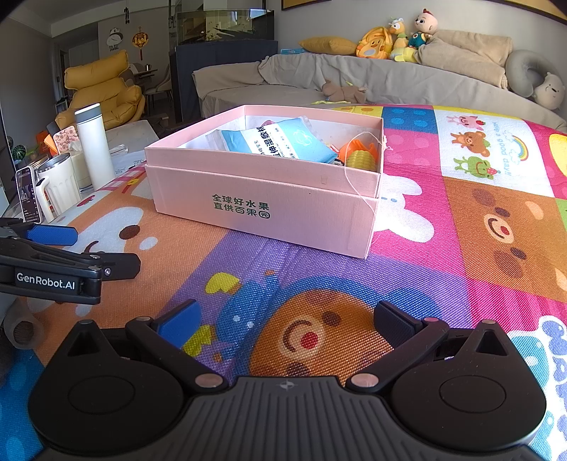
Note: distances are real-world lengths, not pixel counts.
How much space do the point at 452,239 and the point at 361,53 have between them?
1.651m

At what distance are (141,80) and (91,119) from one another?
403.9cm

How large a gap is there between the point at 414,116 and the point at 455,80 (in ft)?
2.809

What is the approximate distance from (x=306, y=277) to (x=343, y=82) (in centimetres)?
161.4

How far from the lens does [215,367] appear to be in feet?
0.416

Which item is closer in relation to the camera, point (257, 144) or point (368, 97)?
point (257, 144)

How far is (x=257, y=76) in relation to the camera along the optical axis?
197.0 cm

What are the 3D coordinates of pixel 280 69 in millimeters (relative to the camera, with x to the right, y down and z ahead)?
(-52, -1402, 1855)

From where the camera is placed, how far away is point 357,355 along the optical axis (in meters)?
0.133

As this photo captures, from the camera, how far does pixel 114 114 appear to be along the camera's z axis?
1456 mm

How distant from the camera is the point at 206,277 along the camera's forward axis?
17.9 cm

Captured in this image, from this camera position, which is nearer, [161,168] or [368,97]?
[161,168]

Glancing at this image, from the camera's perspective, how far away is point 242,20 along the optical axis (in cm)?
202.1

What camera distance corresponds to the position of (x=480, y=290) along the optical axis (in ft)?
0.540

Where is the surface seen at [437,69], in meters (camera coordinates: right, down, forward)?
(0.705, -0.799, 0.900)

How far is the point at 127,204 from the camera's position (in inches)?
10.27

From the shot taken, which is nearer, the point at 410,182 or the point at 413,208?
the point at 413,208
